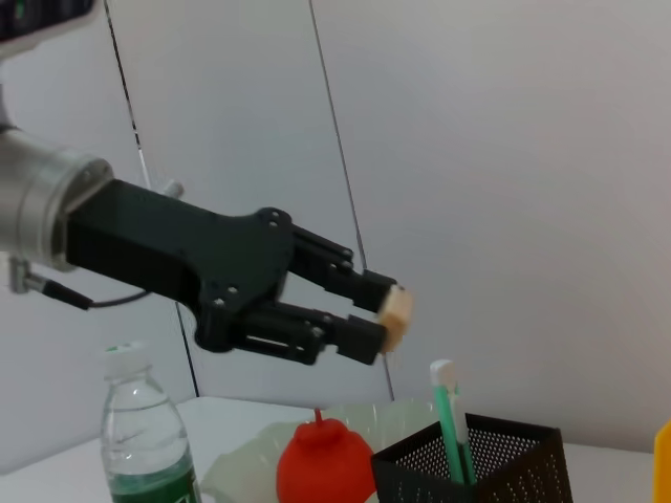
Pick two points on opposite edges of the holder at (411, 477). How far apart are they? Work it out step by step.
Real size ≈ 9.7 cm
Edges: (372, 458), (564, 458)
Apparent size = 564 − 372 = 192 px
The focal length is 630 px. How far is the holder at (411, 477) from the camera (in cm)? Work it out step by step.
Distance = focal length × real size ÷ apparent size = 630 × 9.7 ÷ 192 = 31.8 cm
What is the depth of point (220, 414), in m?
0.881
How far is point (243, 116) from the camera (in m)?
0.815
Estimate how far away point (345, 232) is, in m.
0.733
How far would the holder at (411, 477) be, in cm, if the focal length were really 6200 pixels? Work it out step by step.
Distance = focal length × real size ÷ apparent size = 6200 × 9.7 ÷ 192 = 313.2 cm
